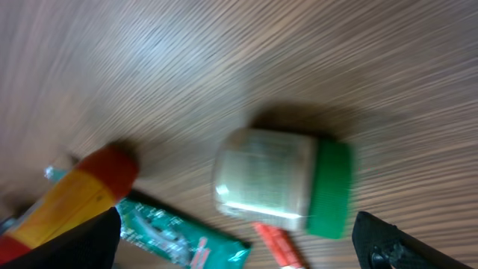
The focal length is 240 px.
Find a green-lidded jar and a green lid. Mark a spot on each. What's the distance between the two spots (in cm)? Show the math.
Green-lidded jar: at (282, 171), depth ~ 15.4 cm
Green lid: at (332, 175), depth ~ 15.0 cm
Gap in the image plane ~ 3.0 cm
Depth gap = 15.4 - 15.0 = 0.4 cm
Distance = sqrt(gap in the image plane**2 + depth gap**2) = sqrt(3.0**2 + 0.4**2) = 3.0 cm
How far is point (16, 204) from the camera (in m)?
0.53
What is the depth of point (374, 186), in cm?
19.5
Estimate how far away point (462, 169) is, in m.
0.16
